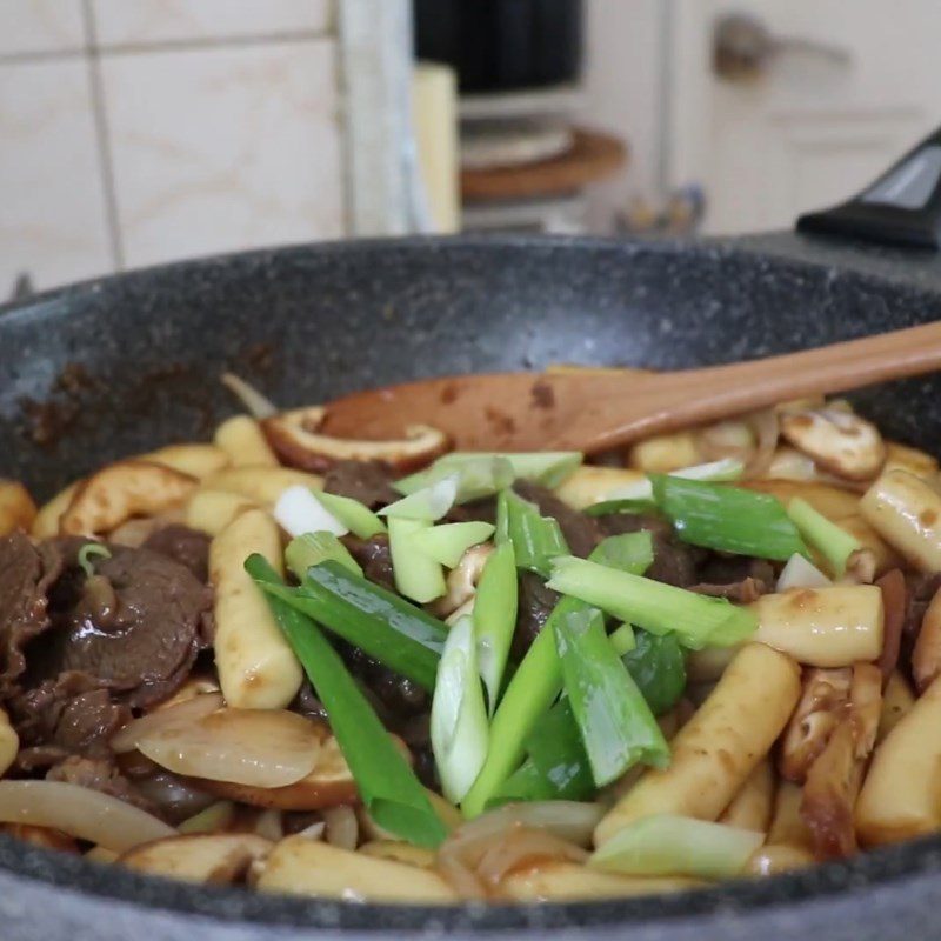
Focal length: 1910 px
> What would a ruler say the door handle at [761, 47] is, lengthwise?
0.12 m
